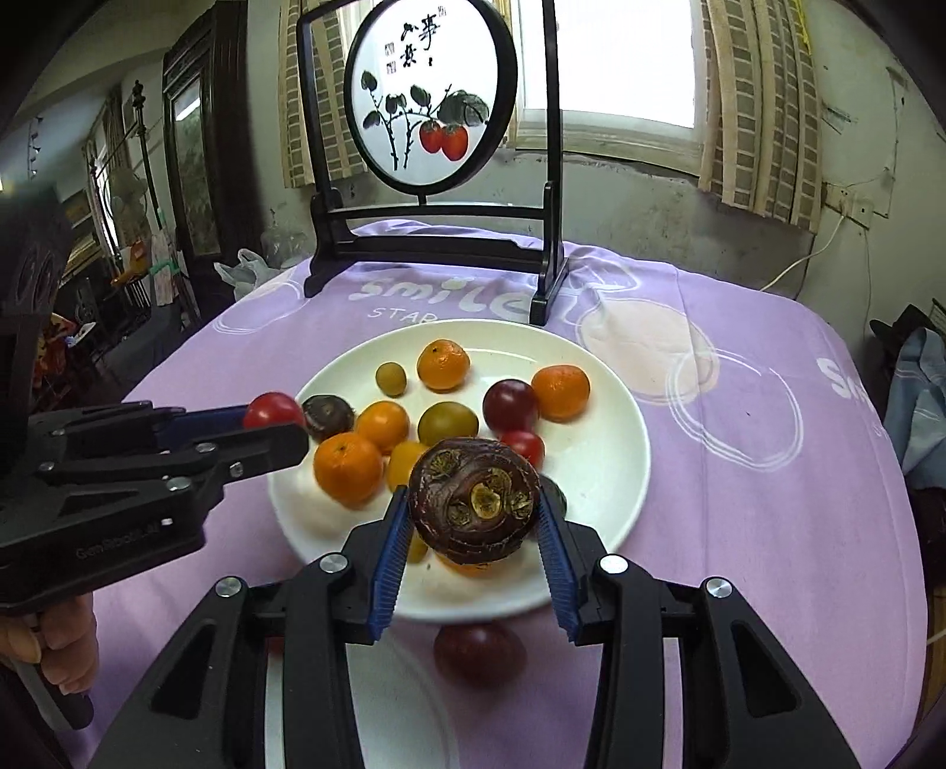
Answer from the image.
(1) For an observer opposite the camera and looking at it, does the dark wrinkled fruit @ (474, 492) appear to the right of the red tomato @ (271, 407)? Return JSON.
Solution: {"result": "no"}
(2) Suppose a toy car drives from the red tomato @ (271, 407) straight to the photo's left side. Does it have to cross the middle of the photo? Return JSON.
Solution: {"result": "no"}
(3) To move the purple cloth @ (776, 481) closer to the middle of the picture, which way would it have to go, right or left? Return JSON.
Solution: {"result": "left"}
